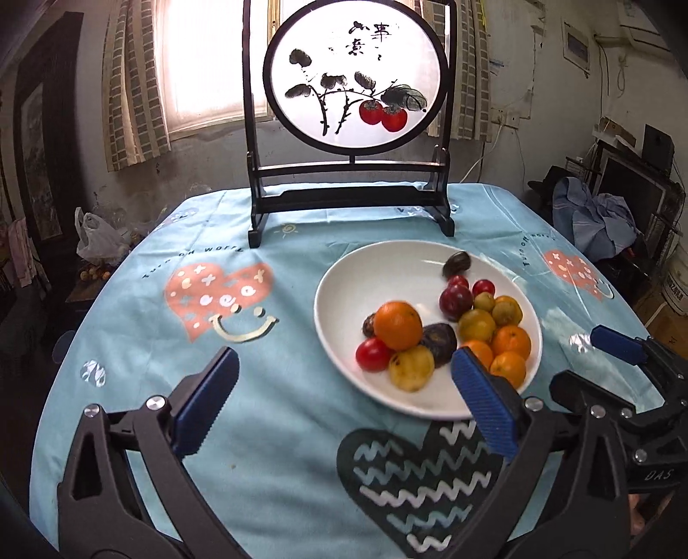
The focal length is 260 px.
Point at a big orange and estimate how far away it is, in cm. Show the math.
Position in the image: (397, 325)
Opposite edges: (383, 342), (414, 309)
Size in the image = sqrt((414 - 383)^2 + (342 - 309)^2) = 45 px
Real size: about 3.8 cm
Depth = focal length * real size / size in the image = 260 * 3.8 / 45 = 22.0 cm
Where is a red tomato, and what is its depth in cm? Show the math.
Position in the image: (373, 356)
Opposite edges: (361, 368), (384, 344)
Size in the image = sqrt((384 - 361)^2 + (368 - 344)^2) = 33 px
Real size: about 2.9 cm
Depth = focal length * real size / size in the image = 260 * 2.9 / 33 = 22.8 cm
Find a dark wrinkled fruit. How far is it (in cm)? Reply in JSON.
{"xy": [459, 262], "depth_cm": 33.2}
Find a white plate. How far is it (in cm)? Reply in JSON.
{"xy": [376, 274], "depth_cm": 33.8}
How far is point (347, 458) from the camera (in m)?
0.173
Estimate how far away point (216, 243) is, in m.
0.417
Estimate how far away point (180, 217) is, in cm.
49.8
